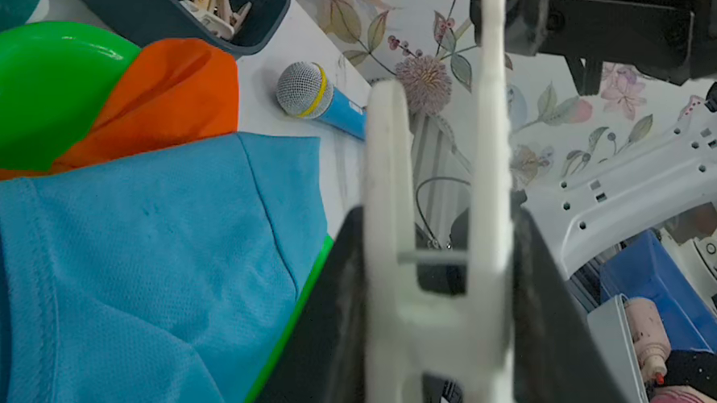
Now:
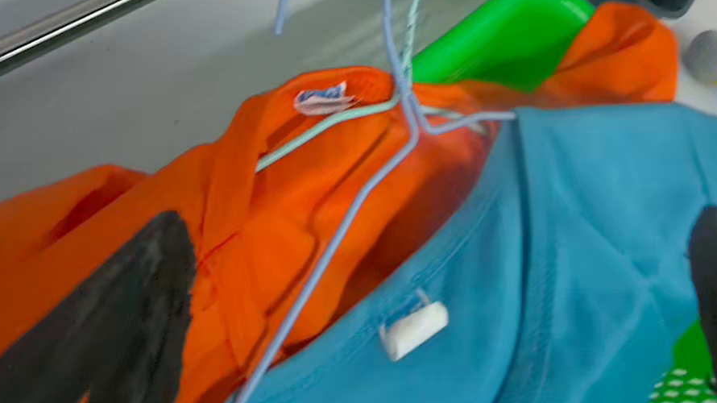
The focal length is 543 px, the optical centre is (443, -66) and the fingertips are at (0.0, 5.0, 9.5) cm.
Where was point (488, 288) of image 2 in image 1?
out of view
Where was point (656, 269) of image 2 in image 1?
[206, 324]
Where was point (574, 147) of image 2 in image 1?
[87, 213]
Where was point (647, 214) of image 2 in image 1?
[198, 265]
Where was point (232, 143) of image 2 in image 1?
out of view
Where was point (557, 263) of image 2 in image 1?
[57, 373]
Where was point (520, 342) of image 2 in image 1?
out of view
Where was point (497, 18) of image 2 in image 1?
out of view
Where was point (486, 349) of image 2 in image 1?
out of view
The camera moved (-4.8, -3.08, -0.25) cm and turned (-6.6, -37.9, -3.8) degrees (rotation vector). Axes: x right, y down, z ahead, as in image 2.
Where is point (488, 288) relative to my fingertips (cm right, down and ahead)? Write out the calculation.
Match in image 1: out of view, so can't triangulate
Depth by eye ≈ 24.0 cm
Right of the camera ≈ 2.0 cm
Down from the camera ≈ 14.7 cm
Offset = (right, down, depth) − fingertips = (2.0, 14.7, 24.0) − (0.0, 5.0, 9.5) = (2.0, 9.7, 14.5) cm
Would the fingertips close on that exact spot? no
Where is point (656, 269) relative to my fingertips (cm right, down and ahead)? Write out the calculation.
Match in image 1: (206, 324)
Lens distortion: small
With the camera's turn undone = (206, 324) rotated by (6.6, 37.9, 3.8) degrees = (564, 212)
Shift in x = 564 − 656 = -92 px
Pixels from centre = 564 − 443 = 121 px
Depth = (focal length × move right − pixels from centre × move ahead) / shift = (543 × (-4.8) − 121 × (-0.25)) / (-92) = (-2606.4 − (-30.25)) / (-92) = -2576.15 / (-92) = 28.0 cm
Right of the camera ≈ 11.0 cm
Down from the camera ≈ 16.2 cm
Offset = (right, down, depth) − fingertips = (11.0, 16.2, 28.0) − (0.0, 5.0, 9.5) = (11.0, 11.2, 18.5) cm
Would the fingertips close on that exact spot? no
